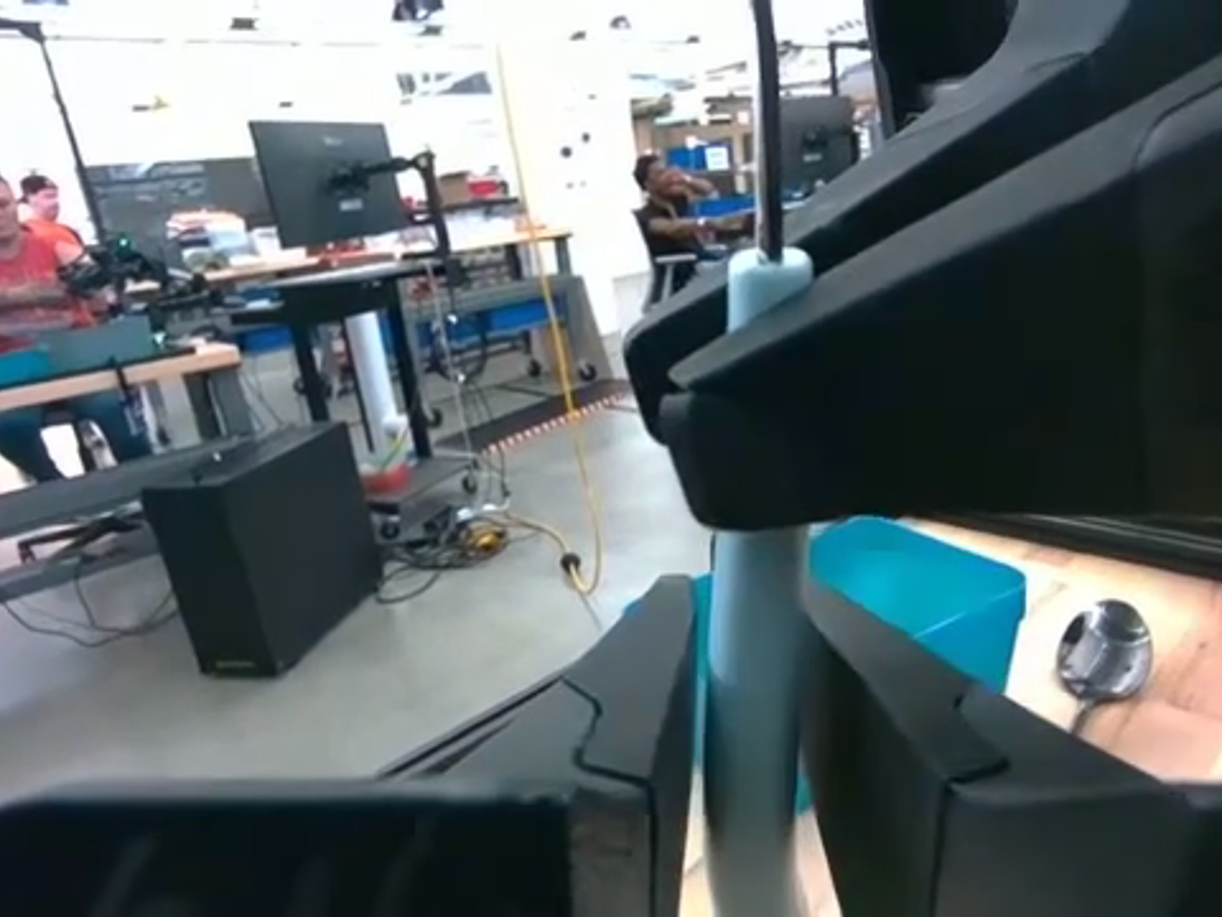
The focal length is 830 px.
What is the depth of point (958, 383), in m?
0.06
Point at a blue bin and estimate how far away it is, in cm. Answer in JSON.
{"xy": [16, 368], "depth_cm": 222.9}
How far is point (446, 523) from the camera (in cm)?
307.1
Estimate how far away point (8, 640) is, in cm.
261.3
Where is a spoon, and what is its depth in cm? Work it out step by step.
Position in the image: (1103, 653)
Edge pixels: (1062, 684), (1146, 626)
Size in the image = sqrt((1146 - 1062)^2 + (684 - 626)^2) = 102 px
Actual size: about 5.5 cm
Distance from the camera = focal length * actual size / size in the image = 830 * 5.5 / 102 = 44.8 cm
